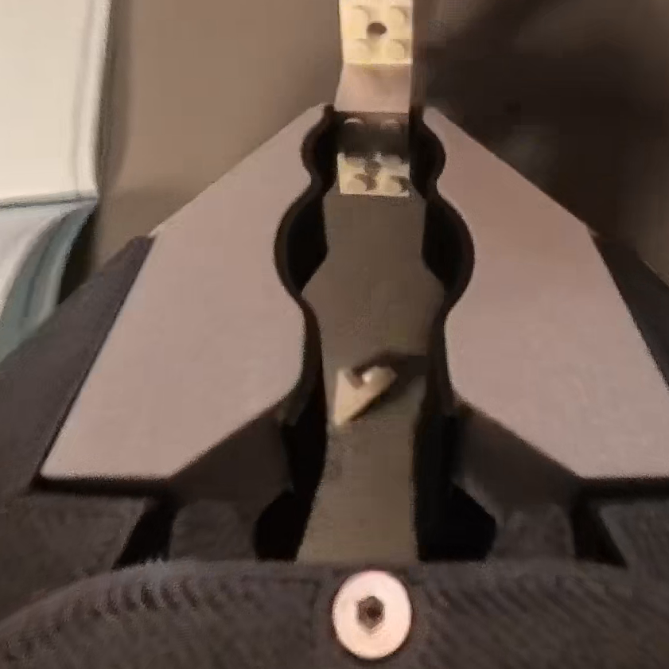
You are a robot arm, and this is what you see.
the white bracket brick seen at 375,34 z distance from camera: 5.1 inches.
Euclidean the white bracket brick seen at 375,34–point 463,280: 2.7 inches.
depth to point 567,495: 2.7 inches.
